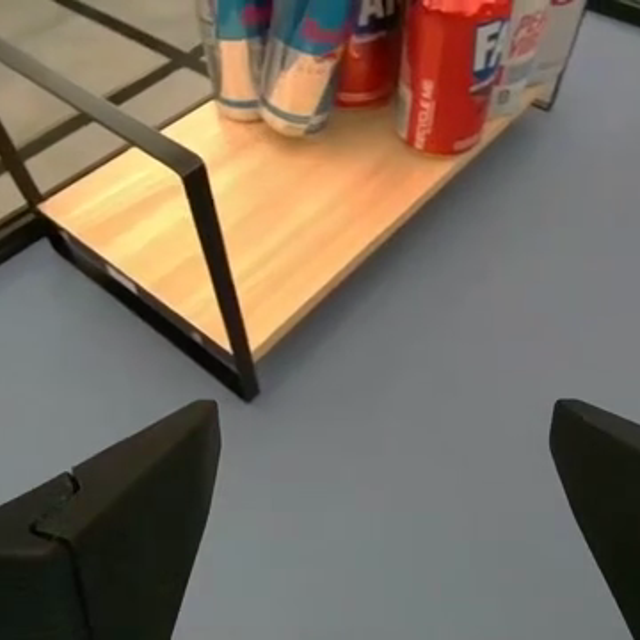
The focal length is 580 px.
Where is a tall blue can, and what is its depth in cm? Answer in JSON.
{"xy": [304, 29], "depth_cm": 35.8}
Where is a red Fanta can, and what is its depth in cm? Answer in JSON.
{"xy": [368, 64], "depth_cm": 41.7}
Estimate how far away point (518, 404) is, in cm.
34.7
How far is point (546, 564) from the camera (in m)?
0.29
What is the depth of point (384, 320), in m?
0.38
